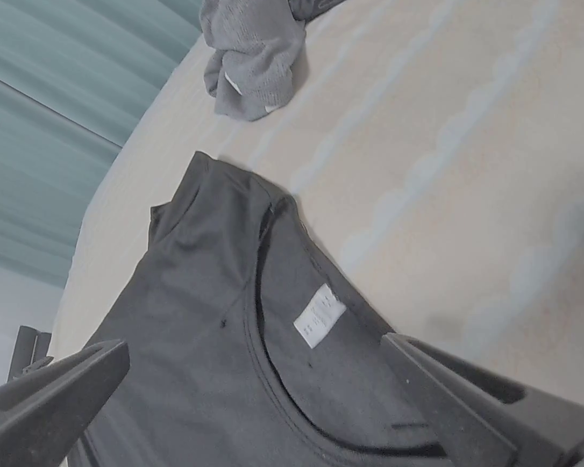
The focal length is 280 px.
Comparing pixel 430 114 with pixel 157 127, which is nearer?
pixel 430 114

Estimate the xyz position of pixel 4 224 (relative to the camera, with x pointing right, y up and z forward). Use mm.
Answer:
(-1955, 4, 1297)

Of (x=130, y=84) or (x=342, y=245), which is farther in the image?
(x=130, y=84)

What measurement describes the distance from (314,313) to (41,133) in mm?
1677

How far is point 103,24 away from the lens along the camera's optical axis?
2.819ft

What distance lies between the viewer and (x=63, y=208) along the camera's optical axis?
4.623 feet

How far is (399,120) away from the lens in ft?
0.570

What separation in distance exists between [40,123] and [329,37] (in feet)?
5.144

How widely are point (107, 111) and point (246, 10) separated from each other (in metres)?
1.320

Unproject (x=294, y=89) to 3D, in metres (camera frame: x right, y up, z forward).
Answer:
(0.006, 0.149, 0.270)

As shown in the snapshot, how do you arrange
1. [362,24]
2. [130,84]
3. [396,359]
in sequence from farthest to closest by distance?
[130,84] > [362,24] > [396,359]

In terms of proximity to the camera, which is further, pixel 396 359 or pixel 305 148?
pixel 305 148

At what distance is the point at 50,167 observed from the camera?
119.3cm

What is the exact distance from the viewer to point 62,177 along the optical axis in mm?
1267

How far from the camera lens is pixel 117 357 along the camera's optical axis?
0.082 meters

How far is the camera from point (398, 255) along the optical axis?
14.8 centimetres

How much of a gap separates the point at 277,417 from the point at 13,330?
8.575ft

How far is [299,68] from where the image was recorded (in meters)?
0.279

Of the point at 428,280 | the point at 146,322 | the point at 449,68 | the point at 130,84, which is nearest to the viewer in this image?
the point at 428,280

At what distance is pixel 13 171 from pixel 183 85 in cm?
138.7

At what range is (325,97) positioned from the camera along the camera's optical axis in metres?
0.232

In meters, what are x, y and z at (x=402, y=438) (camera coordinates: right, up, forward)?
(0.052, -0.093, 0.110)
